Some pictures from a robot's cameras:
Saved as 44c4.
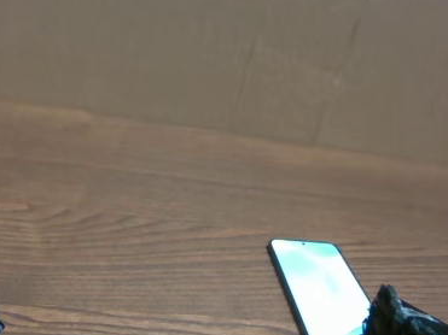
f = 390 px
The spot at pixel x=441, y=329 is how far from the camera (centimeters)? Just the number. 7.8
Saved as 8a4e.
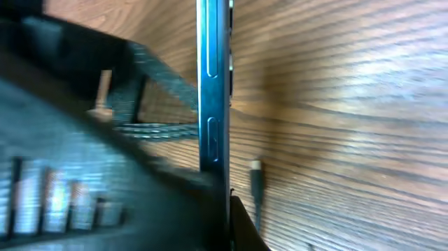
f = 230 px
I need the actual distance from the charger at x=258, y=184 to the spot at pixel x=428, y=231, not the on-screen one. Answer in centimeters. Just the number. 10.2
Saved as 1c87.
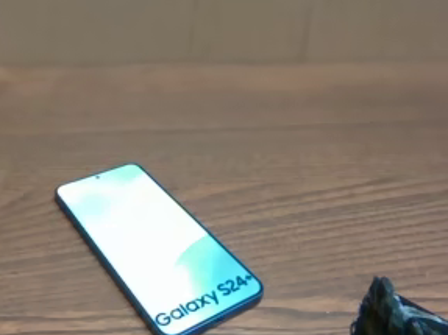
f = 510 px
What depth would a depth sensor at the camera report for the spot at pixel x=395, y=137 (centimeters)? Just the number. 51.8
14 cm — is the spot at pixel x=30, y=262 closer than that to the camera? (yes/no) no
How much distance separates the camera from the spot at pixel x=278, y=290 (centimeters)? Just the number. 33.5
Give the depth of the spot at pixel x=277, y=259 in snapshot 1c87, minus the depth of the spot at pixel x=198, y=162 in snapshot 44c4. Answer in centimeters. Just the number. -17.0
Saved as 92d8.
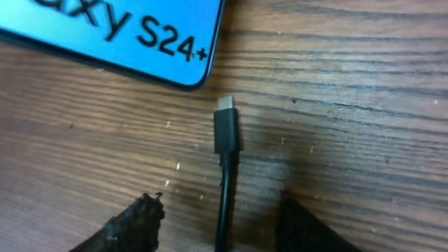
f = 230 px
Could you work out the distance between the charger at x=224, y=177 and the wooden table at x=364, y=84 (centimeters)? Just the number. 7.3
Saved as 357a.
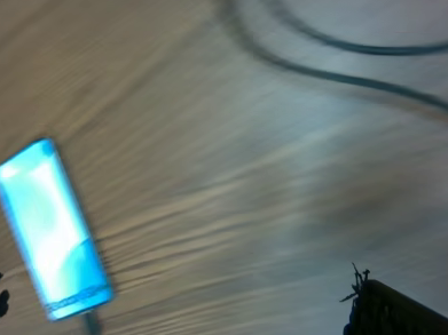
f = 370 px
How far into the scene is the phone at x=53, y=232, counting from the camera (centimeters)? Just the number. 31.9
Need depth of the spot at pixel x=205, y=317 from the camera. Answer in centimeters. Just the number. 29.4
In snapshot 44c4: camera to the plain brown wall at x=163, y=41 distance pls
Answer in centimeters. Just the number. 55.0
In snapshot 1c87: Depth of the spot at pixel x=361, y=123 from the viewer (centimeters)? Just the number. 53.5
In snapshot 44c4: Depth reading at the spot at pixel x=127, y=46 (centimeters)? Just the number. 54.4
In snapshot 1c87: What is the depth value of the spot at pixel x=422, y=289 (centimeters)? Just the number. 35.5
